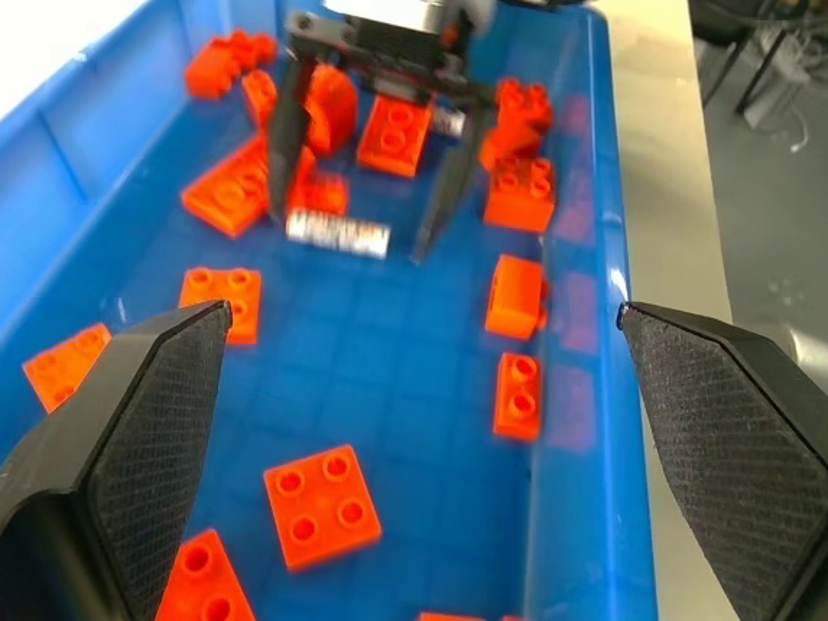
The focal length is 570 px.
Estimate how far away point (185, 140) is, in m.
0.287
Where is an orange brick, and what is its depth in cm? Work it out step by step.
Pixel: (324, 513)
Endpoints: (304, 457), (336, 555)
Apparent size = sqrt((336 - 304)^2 + (555 - 457)^2) = 103 px
Physical size ≈ 3.0 cm
Depth = focal length * physical size / apparent size = 570 * 3.0 / 103 = 16.6 cm
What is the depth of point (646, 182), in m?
0.301
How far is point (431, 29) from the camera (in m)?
0.188
